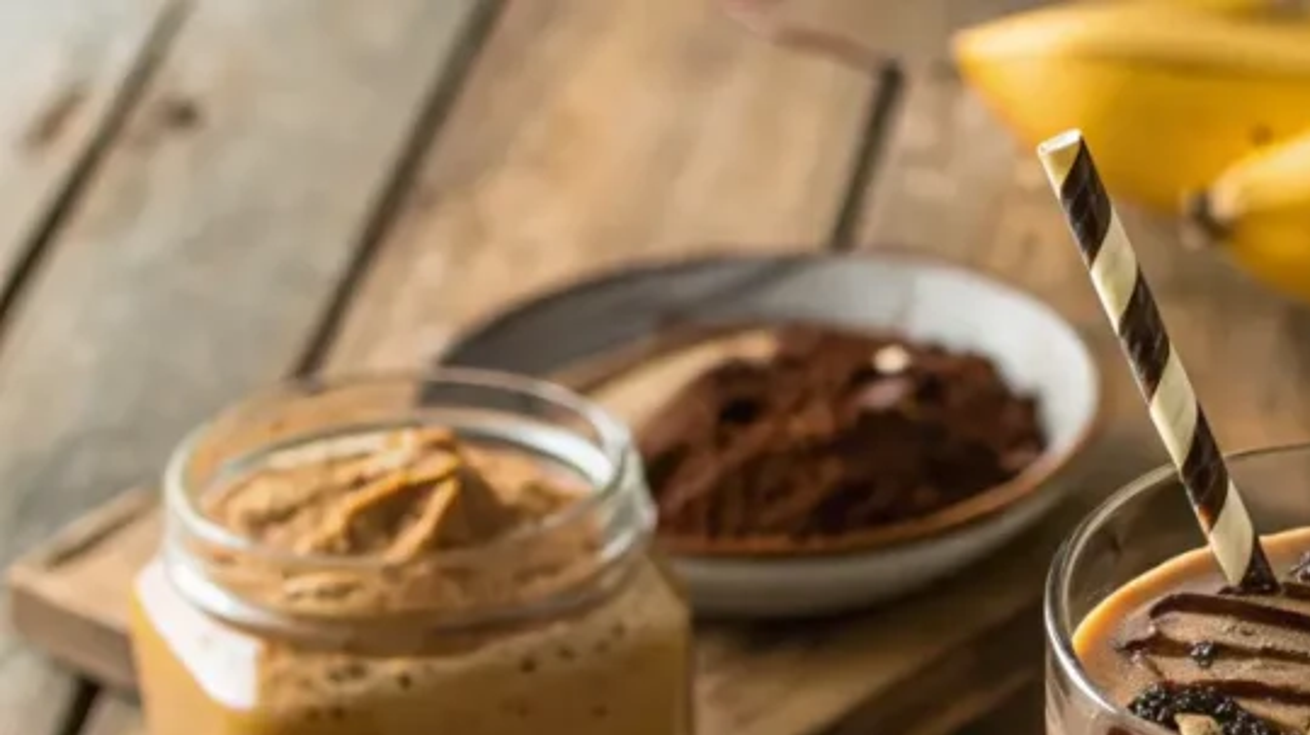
how long is the thing, the white ceramic bowl
Report lengths in cm.
=> Estimated 11.5 cm.
Grasp planning: width of the black and white striped straw @ (1155, 360), in cm?
=> Around 0.6 cm, I'd say.
Determine whether the black and white striped straw @ (1155, 360) or the glass jar of peanut butter @ (420, 687) is closer to the camera.
=> It's the black and white striped straw.
